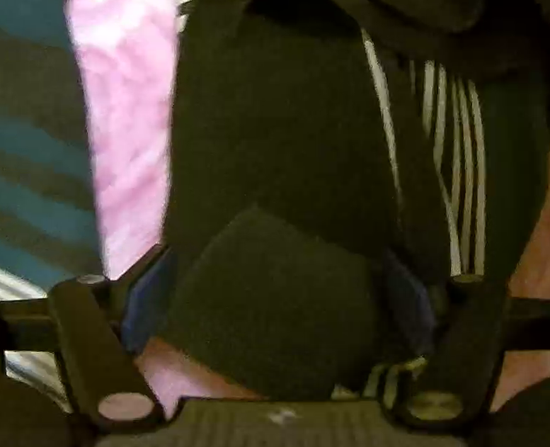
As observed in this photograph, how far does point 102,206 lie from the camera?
20.7 centimetres

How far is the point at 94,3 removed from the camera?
228 millimetres

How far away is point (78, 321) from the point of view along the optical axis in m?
0.087

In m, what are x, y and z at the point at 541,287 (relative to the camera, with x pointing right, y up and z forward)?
(0.124, -0.034, 0.225)

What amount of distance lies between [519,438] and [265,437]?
0.102ft

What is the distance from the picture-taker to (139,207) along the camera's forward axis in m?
0.211

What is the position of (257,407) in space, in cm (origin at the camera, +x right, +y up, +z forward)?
(-0.2, -2.5, 6.7)

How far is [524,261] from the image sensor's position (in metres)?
0.226

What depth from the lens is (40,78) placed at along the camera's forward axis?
0.207 meters

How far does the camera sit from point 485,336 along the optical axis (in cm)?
8.0

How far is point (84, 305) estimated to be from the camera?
0.302 feet

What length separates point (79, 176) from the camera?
20.4 cm

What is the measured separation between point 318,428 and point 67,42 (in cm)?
21.0

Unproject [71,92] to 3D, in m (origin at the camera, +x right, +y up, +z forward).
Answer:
(-0.088, 0.054, 0.210)

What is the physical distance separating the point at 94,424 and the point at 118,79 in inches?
7.46
